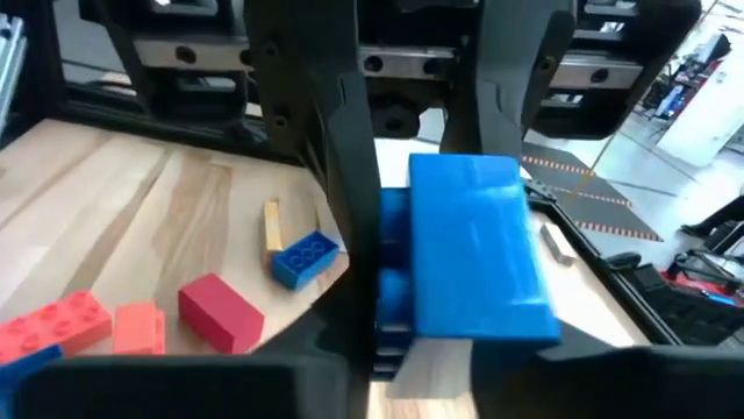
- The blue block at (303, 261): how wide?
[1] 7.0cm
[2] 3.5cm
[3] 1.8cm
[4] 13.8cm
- 2
